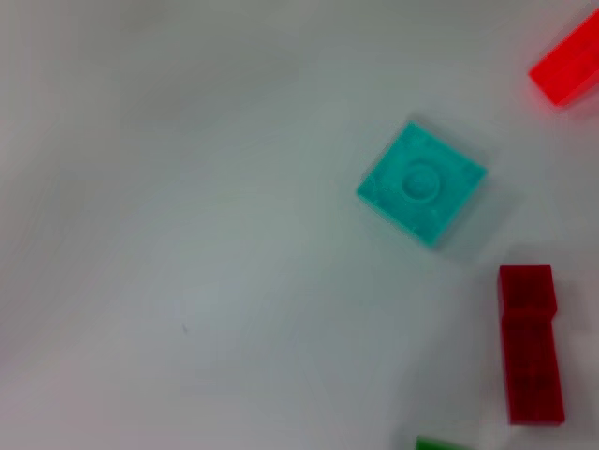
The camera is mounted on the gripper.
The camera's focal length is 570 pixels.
If each had a box made to fit it snugly and you swapped their boxes, which would not fit in its new box, the teal square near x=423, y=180 or the dark red block near x=527, y=292?

the teal square

Suppose something hits the dark red block near x=527, y=292 on the side next to the teal square. Does the dark red block near x=527, y=292 move right or left in the image?

right

In Hebrew reading order, which of the dark red block near x=527, y=292 or the teal square would be read first?

the dark red block

If y grows downward from the top of the photo, does the teal square have a bigger y than the dark red block near x=527, y=292?

no

When handing tools across in bottom-to-top image order, which of the dark red block near x=527, y=292 or the teal square passes over first?

the dark red block

If the arm's fingers were set just wide enough for the teal square, would they be too wide for the dark red block near x=527, y=292?

yes

